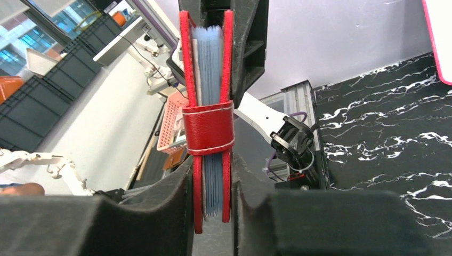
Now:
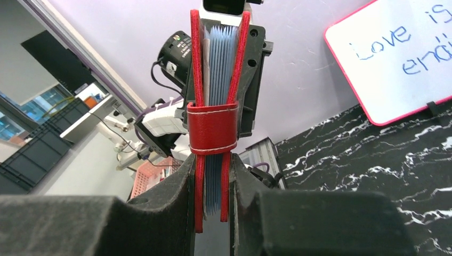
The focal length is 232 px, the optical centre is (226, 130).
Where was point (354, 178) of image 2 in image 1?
[399, 141]
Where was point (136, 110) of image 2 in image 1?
[168, 38]
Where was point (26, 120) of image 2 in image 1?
[58, 33]
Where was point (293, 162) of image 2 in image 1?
[332, 113]
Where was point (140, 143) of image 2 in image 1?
[170, 70]
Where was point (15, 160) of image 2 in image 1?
[55, 74]
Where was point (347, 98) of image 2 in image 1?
[414, 44]
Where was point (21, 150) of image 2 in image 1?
[58, 65]
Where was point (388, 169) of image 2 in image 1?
[445, 137]
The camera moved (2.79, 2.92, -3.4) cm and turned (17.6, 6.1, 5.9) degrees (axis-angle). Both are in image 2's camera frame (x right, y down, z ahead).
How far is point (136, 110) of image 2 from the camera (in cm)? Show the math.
Match in image 1: (168, 38)
Lens distortion: small
Corrected for the turn = (168, 38) rotated by (-17.6, -6.1, -5.9) degrees = (140, 119)
Shift in y = 119 - 110 = 9 px, too small to triangulate
Estimated depth ~ 73.8 cm
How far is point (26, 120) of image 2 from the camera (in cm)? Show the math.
Match in image 1: (58, 33)
Lens distortion: small
Corrected for the turn = (58, 33) rotated by (-17.6, -6.1, -5.9) degrees = (25, 123)
Shift in y = 123 - 120 = 3 px, too small to triangulate
Estimated depth ~ 237.9 cm
